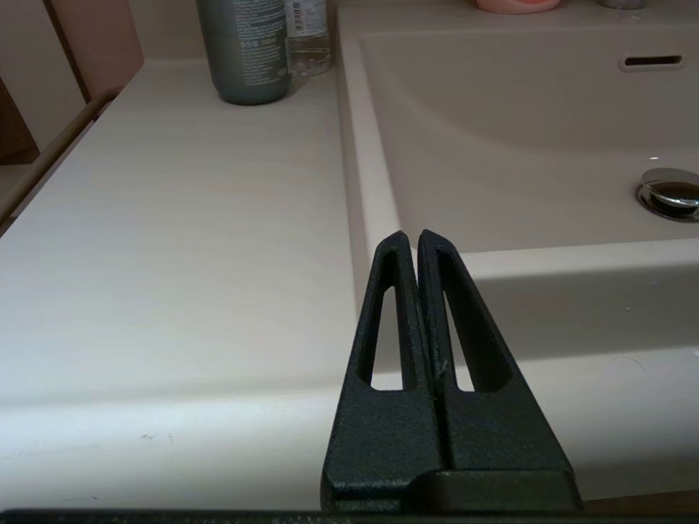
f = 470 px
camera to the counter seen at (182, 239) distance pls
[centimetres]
29.6 cm
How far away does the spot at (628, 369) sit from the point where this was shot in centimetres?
20.6 cm
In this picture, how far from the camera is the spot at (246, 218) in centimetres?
31.0 cm
